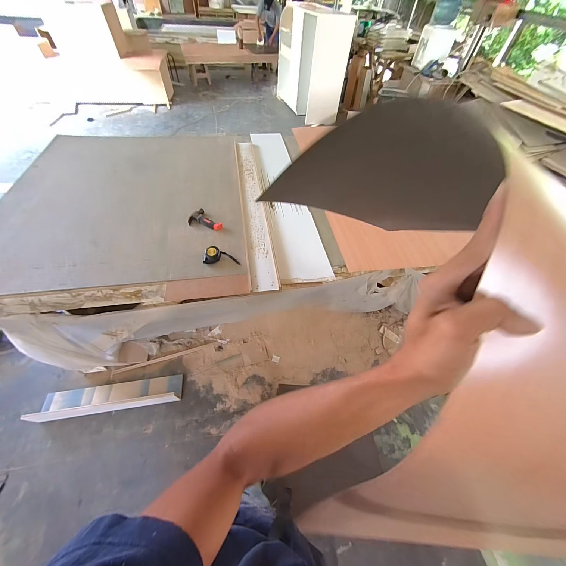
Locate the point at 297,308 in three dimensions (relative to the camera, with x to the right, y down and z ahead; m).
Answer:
(0.089, 0.162, 1.521)

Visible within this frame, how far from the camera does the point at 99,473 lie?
1.133 meters

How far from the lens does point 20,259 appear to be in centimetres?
86.7

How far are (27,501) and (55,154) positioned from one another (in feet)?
5.444

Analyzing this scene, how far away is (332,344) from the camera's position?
4.926ft

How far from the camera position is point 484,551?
3.283ft

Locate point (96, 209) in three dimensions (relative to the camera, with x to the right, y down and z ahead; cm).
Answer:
(-82.3, -32.5, 105.6)

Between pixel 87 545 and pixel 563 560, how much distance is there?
178.9 cm

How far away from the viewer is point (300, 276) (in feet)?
2.939

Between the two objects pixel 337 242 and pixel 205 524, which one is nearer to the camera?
pixel 205 524

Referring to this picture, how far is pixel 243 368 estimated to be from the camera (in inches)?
56.10

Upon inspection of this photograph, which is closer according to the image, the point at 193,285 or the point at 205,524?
the point at 205,524

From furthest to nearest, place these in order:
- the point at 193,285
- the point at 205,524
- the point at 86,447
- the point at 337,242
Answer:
the point at 86,447
the point at 337,242
the point at 193,285
the point at 205,524

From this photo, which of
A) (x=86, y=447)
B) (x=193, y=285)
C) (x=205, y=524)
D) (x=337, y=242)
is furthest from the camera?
(x=86, y=447)

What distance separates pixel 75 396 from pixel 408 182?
1.816 m

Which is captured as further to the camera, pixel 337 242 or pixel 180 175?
pixel 180 175

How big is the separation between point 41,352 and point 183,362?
645mm

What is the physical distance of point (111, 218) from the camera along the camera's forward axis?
1035mm

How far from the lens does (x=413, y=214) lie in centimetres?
64.0

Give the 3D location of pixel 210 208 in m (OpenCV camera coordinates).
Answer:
(-0.340, -0.347, 1.117)

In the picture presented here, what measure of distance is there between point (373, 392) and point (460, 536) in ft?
4.705

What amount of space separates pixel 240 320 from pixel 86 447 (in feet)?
3.163

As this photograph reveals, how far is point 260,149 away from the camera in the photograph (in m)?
1.450
